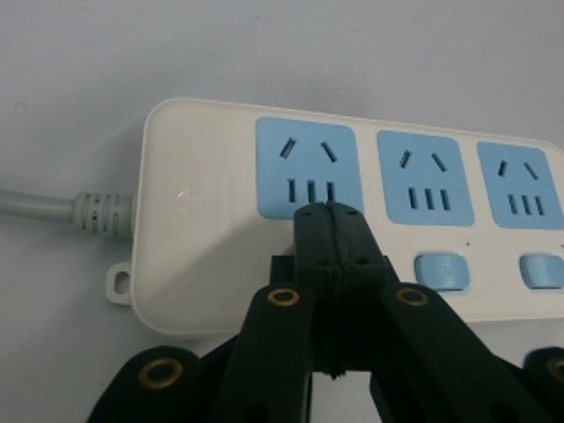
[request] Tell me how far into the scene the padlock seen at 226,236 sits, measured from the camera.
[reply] I can't find the padlock in this picture.
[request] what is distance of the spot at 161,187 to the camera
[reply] about 10.8 cm
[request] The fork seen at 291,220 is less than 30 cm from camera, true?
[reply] The camera can't see the fork from here.
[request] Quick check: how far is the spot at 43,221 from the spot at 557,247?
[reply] about 17.2 cm
